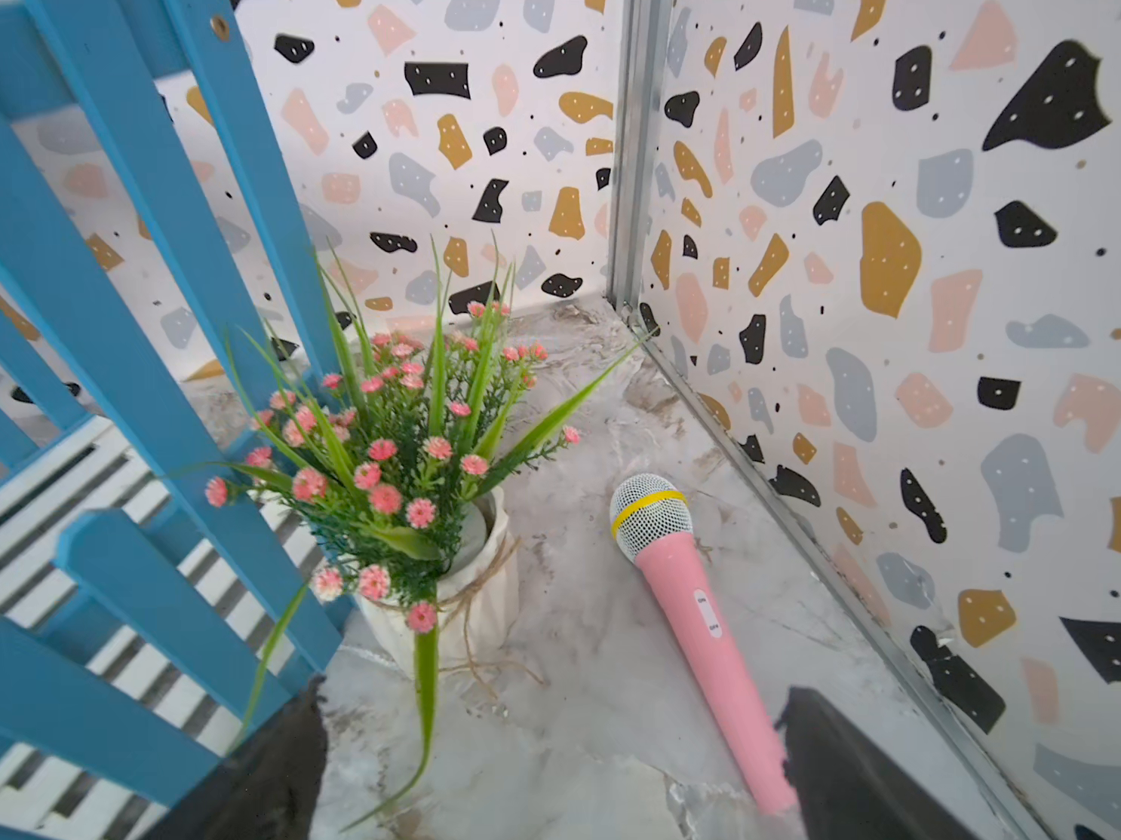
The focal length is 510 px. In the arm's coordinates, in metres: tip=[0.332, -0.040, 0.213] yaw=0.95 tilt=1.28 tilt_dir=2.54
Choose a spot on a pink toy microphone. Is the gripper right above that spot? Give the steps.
Pink toy microphone: at (696, 630)
Going straight down, the gripper lands: below the image
Offset right in the image ≈ 0.066 m
Offset up in the image ≈ 0.097 m
Image right, in the arm's axes = (cos(yaw), sin(yaw)) = (cos(0.95), sin(0.95)) = (0.582, 0.813)
Image up, in the arm's axes = (-sin(yaw), cos(yaw)) = (-0.813, 0.582)
Move = offset right · image right + offset up · image up = 0.066 · (0.582, 0.813) + 0.097 · (-0.813, 0.582) = (-0.040, 0.110) m
New position = tip + move = (0.332, -0.040) + (-0.040, 0.110) = (0.292, 0.070) m
Length of the move = √((-0.040)² + 0.110²) = 0.117 m
Lined up (within 0.02 m)? 0.117 ≥ 0.02, so no
